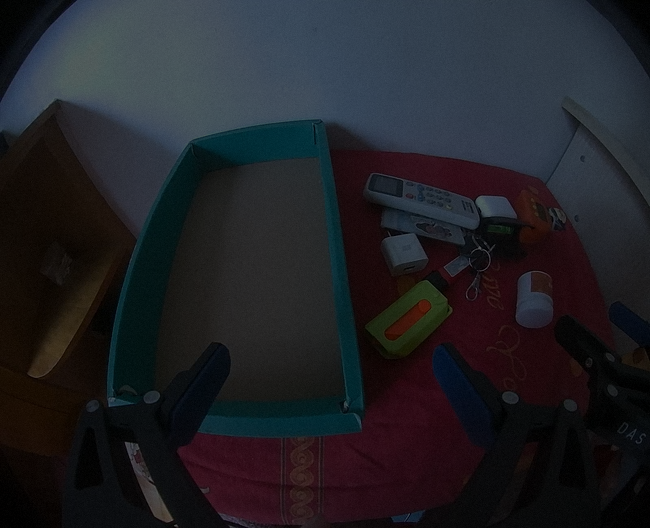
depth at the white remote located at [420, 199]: 9 inches.
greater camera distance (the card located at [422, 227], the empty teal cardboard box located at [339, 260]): The card.
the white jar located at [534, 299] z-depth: 6 inches.
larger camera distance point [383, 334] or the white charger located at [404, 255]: The white charger located at [404, 255].
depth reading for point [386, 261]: 8 inches.
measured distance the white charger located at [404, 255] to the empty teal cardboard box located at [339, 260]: 3 inches.
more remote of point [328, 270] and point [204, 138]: Point [204, 138].
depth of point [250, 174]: 12 inches.
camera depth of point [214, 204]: 11 inches.
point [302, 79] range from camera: 9 inches.
